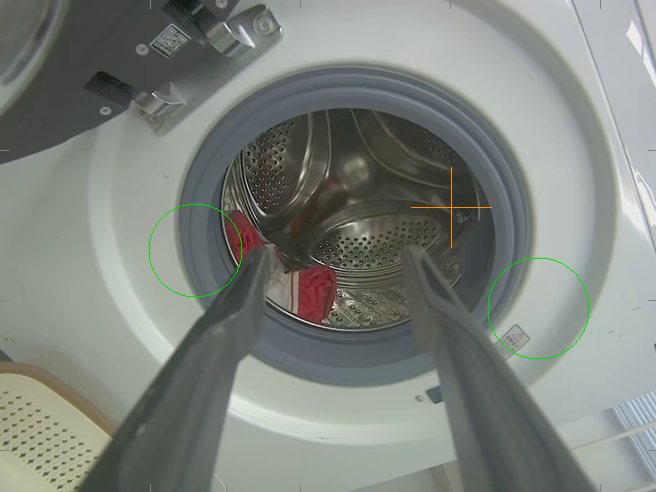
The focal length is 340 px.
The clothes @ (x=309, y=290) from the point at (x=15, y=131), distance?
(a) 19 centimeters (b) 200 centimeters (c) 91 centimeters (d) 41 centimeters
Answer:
(d) 41 centimeters
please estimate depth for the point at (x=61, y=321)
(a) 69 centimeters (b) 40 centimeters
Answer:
(b) 40 centimeters
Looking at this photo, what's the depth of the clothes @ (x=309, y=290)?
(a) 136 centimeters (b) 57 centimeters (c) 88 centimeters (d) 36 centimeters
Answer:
(b) 57 centimeters
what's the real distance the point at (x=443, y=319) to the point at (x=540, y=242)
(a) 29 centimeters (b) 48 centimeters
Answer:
(a) 29 centimeters
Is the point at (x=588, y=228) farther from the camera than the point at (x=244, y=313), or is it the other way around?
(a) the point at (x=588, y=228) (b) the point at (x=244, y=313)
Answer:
(a) the point at (x=588, y=228)
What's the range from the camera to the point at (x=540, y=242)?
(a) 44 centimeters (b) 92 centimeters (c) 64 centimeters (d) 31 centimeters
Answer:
(d) 31 centimeters
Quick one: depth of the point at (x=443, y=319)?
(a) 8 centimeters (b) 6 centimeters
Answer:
(a) 8 centimeters
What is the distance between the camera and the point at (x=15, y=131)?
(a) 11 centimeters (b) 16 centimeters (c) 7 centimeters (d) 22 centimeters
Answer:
(d) 22 centimeters
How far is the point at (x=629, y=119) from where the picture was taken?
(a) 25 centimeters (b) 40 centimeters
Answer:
(a) 25 centimeters
